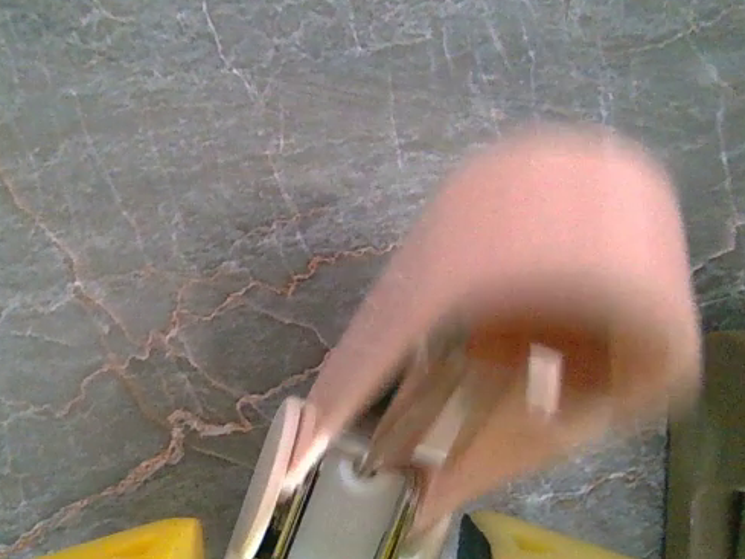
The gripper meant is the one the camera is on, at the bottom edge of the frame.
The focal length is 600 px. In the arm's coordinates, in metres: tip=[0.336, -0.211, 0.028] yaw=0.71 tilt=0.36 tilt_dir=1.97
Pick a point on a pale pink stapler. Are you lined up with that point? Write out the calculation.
Pale pink stapler: at (340, 524)
Going straight down, the gripper lands at: (324, 547)
Error right in the picture ≈ 0.002 m
Error up in the picture ≈ 0.006 m
Picture right, in the arm's axes = (cos(yaw), sin(yaw)) = (cos(0.71), sin(0.71)) = (0.758, 0.652)
Picture up, in the arm's axes = (-sin(yaw), cos(yaw)) = (-0.652, 0.758)
Move = error right × picture right + error up × picture up = 0.002 × (0.758, 0.652) + 0.006 × (-0.652, 0.758) = (-0.002, 0.006) m
New position = tip + move = (0.336, -0.211) + (-0.002, 0.006) = (0.334, -0.205) m
Distance to move = √((-0.002)² + 0.006²) = 0.006 m
Lined up (within 0.02 m)? 0.006 < 0.02, so yes
